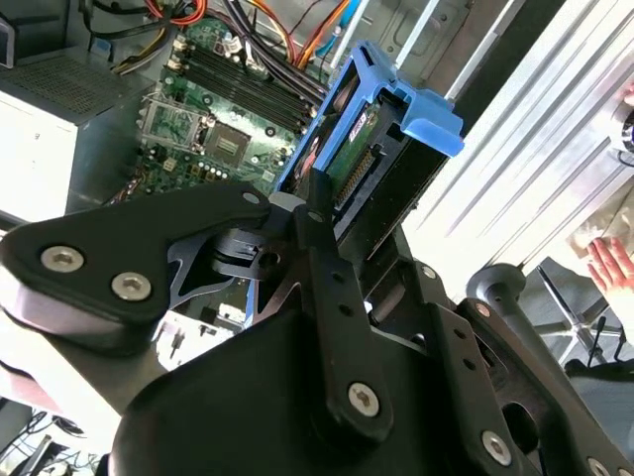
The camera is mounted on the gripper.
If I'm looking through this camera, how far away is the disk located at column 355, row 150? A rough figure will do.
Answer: 14 cm.
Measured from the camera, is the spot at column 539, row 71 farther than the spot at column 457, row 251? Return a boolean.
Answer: False
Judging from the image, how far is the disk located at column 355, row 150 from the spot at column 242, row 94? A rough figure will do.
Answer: 31 cm.
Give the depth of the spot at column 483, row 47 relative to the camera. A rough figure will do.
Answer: 25 cm.
